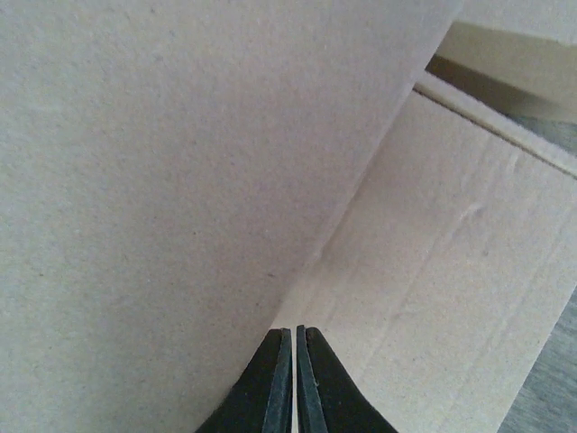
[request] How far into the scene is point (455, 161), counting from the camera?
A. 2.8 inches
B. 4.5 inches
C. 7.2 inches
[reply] B. 4.5 inches
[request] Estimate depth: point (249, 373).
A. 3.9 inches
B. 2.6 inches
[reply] B. 2.6 inches
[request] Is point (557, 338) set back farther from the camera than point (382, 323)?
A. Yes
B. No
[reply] A. Yes
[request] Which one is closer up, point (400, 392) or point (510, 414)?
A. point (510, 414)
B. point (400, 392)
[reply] B. point (400, 392)
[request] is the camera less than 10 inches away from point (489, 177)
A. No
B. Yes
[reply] B. Yes
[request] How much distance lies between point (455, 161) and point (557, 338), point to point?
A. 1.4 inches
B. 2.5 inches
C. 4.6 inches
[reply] C. 4.6 inches
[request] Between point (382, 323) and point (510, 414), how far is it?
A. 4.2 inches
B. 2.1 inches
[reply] A. 4.2 inches
